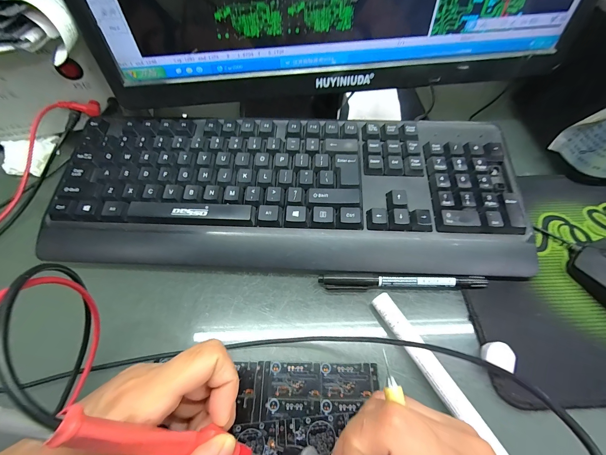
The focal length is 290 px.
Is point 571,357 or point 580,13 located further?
point 580,13

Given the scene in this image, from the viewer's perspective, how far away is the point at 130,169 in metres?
0.279

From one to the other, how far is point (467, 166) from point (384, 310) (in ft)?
0.527

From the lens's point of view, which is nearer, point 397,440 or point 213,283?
point 397,440

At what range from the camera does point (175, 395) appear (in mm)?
147

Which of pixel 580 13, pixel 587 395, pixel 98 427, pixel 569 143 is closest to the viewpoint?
pixel 98 427

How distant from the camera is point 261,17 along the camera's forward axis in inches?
9.47

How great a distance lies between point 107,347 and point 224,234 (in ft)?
0.405

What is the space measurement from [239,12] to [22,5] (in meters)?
0.160

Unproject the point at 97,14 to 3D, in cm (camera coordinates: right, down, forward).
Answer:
(-16.5, -17.1, 23.0)

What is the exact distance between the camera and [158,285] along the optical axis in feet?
0.820

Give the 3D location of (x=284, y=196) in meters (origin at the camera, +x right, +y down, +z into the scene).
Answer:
(-0.017, -0.029, 0.265)

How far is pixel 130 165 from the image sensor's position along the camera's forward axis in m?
0.281

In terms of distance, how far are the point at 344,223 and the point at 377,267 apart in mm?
48

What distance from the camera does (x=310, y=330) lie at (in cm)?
23.2

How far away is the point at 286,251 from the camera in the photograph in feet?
0.822

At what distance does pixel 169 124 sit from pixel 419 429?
32.4 centimetres

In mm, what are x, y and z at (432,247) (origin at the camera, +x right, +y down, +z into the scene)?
(112, 18, 250)

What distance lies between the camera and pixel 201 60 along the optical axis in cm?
26.2

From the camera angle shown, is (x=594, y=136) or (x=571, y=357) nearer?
(x=571, y=357)

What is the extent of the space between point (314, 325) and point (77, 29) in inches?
12.19

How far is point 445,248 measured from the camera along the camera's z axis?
249 millimetres

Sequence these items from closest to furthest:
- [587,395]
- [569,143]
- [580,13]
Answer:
[587,395] → [580,13] → [569,143]
